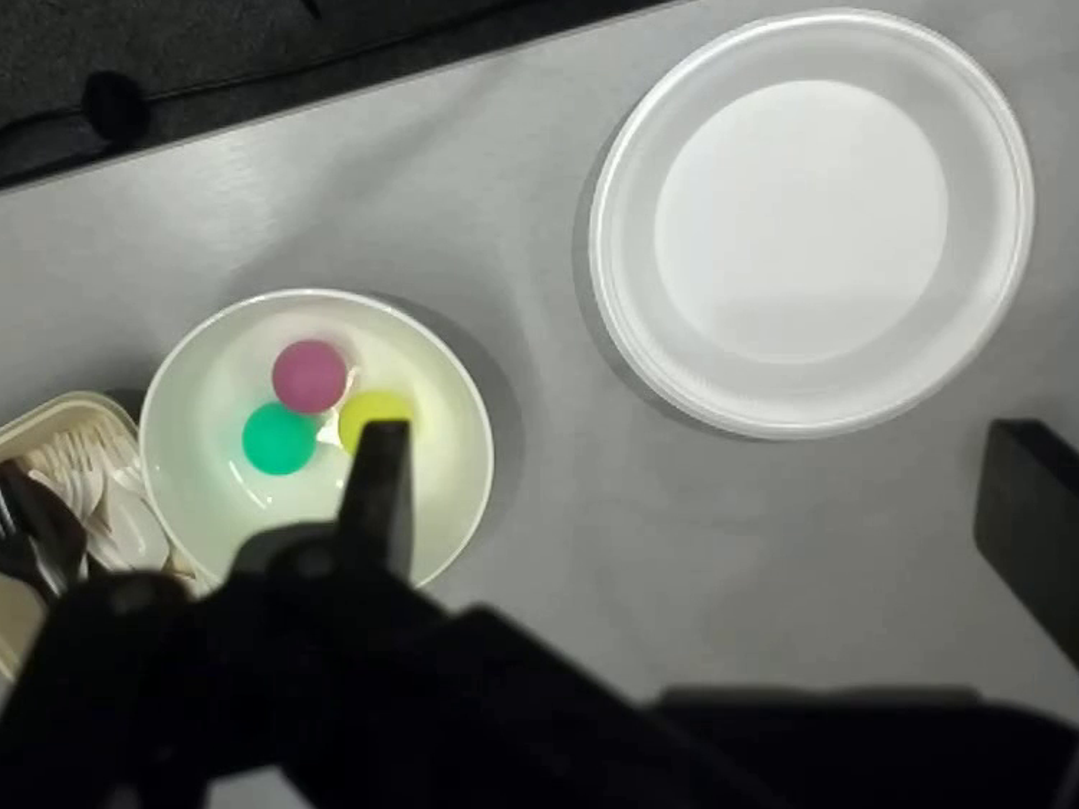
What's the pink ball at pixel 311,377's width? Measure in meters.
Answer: 0.04 metres
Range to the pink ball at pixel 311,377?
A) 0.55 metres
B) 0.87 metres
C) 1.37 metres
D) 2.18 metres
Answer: A)
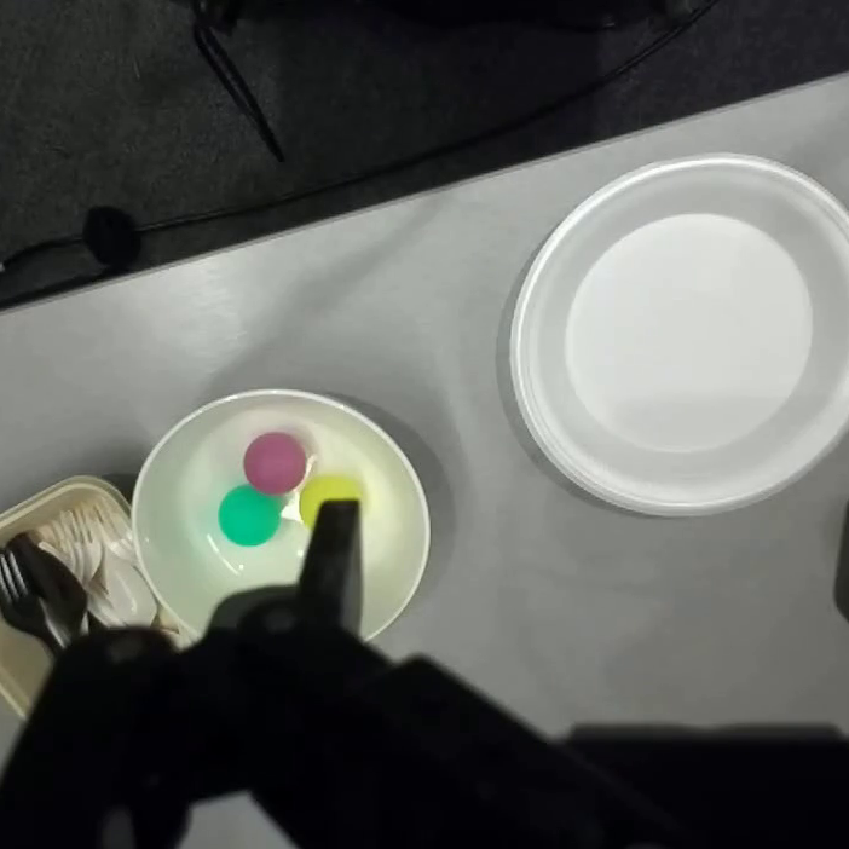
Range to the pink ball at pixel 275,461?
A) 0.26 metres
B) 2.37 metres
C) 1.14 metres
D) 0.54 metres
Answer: D)
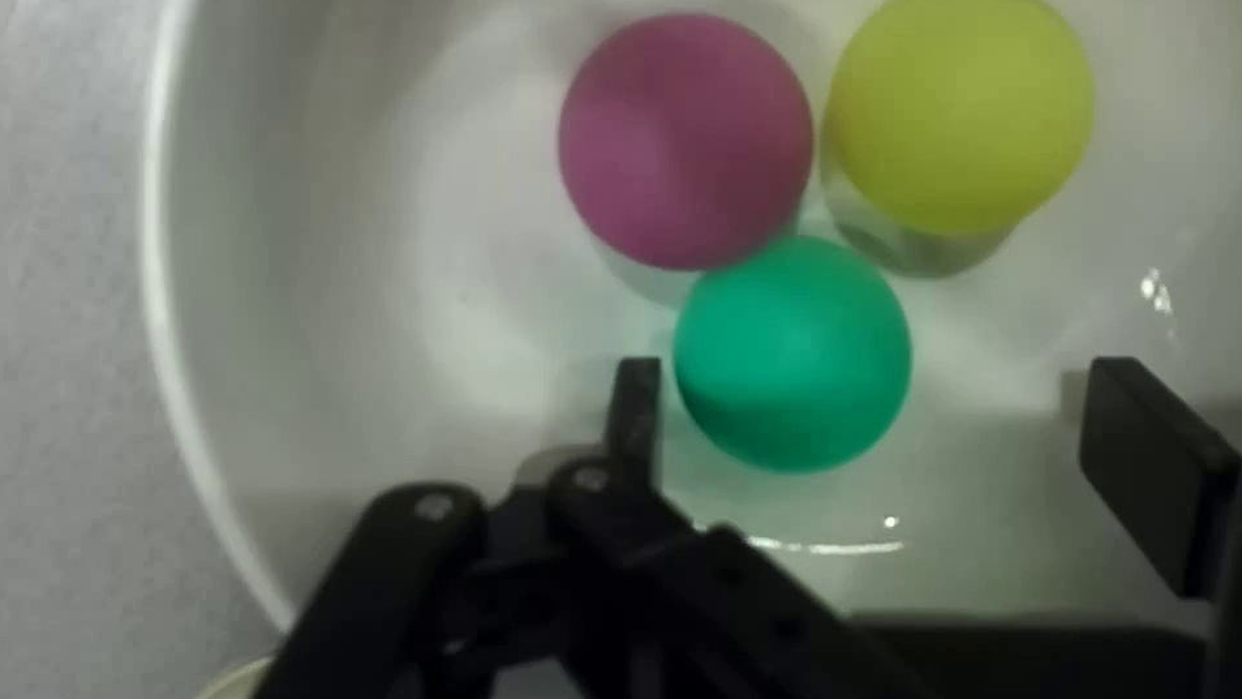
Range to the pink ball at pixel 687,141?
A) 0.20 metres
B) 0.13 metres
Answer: B)
